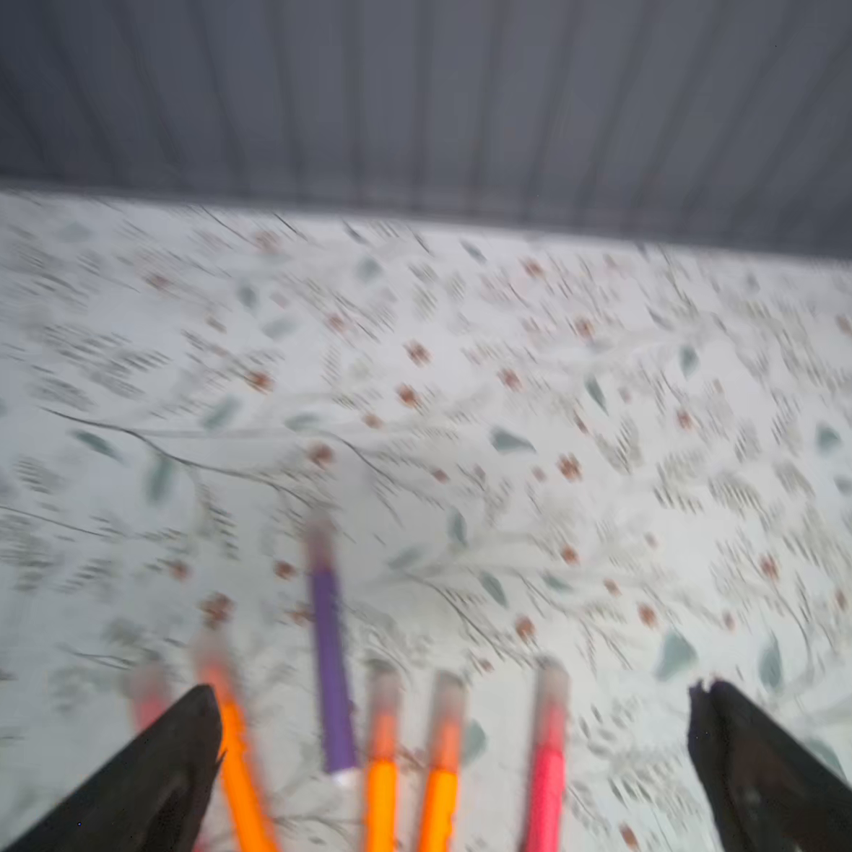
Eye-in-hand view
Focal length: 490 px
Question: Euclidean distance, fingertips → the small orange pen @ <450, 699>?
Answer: 7.2 inches.

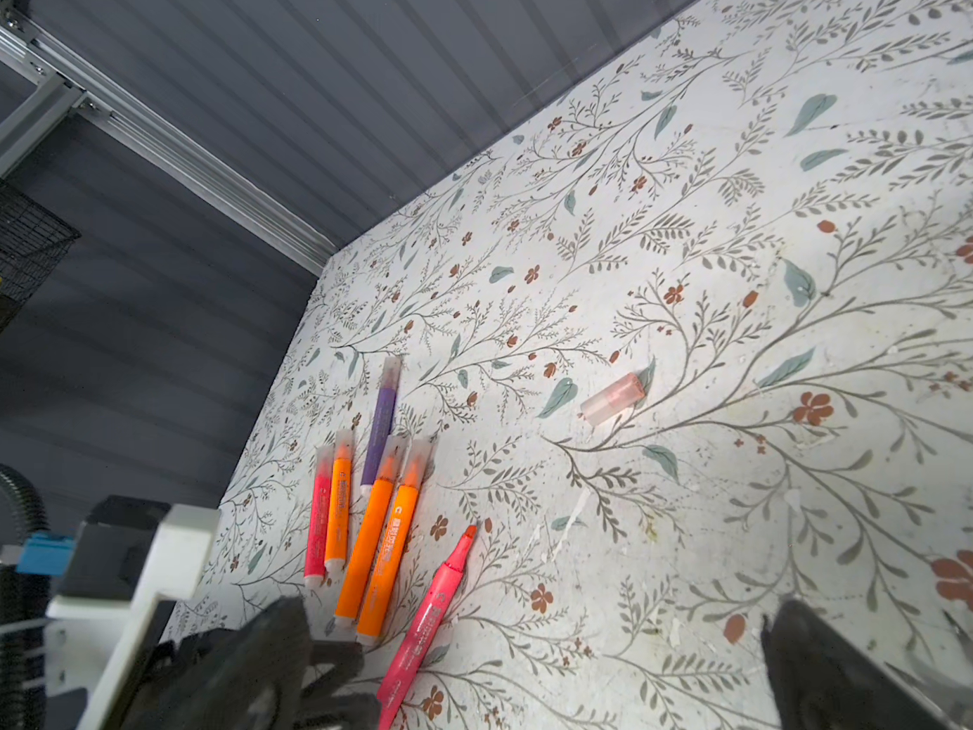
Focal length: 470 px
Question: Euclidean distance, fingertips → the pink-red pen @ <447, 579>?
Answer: 8.5 inches.

